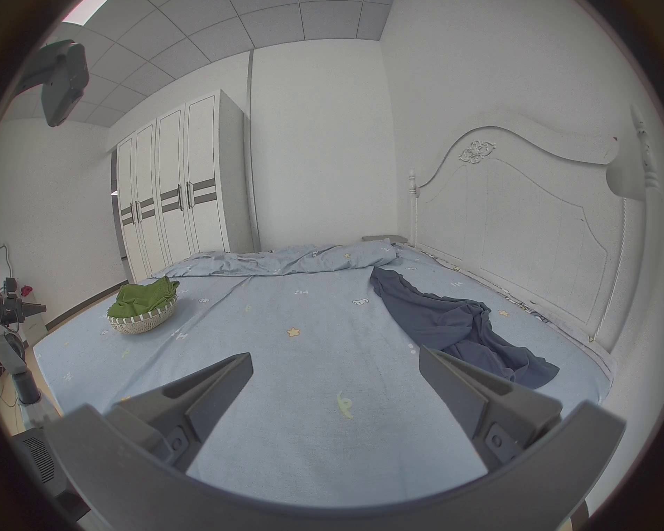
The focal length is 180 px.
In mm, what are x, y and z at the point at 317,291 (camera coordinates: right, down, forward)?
(-56, 98, 670)

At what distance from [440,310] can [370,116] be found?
2.043m

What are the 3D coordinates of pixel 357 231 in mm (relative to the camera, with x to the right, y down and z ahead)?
(276, -367, 1905)

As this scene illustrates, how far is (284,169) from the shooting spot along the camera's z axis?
172.0 cm

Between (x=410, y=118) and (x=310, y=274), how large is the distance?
4.817 feet

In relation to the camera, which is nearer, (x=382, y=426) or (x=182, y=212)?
(x=382, y=426)

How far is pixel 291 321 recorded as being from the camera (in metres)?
0.488

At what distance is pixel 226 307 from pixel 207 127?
62.98 inches

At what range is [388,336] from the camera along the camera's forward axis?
40.2 cm

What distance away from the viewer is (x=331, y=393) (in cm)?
26.8

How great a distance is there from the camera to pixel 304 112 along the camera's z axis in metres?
1.543

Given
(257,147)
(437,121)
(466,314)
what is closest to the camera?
(466,314)

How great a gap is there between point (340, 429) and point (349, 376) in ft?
0.340

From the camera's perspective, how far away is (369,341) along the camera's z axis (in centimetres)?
39.2

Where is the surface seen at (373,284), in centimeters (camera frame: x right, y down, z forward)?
(16.0, 7.1, 68.2)

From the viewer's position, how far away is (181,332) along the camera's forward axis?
41.1cm

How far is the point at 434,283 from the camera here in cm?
66.5

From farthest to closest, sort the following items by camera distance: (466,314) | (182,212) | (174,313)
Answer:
1. (182,212)
2. (174,313)
3. (466,314)

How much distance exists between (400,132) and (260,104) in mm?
1517

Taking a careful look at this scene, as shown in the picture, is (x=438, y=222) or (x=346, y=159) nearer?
(x=438, y=222)

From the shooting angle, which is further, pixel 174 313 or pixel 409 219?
pixel 409 219

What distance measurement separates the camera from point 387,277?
668 mm

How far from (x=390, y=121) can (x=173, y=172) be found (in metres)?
2.243
